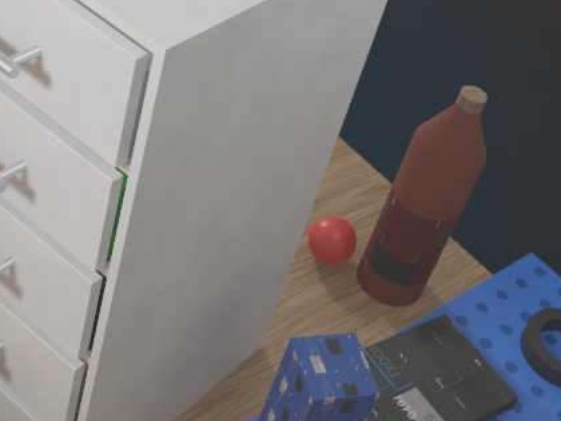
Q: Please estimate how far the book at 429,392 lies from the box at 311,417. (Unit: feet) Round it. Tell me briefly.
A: Around 1 foot, point to point.
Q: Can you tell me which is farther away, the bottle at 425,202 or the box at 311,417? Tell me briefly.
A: The bottle is further.
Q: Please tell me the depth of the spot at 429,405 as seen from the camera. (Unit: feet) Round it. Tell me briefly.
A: Close to 4 feet.
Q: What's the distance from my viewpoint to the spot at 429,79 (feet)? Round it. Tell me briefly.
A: Close to 6 feet.
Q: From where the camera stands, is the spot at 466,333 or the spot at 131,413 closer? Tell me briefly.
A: The spot at 131,413 is closest.
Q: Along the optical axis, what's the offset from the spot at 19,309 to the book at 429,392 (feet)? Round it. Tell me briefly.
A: Around 1 foot, I think.
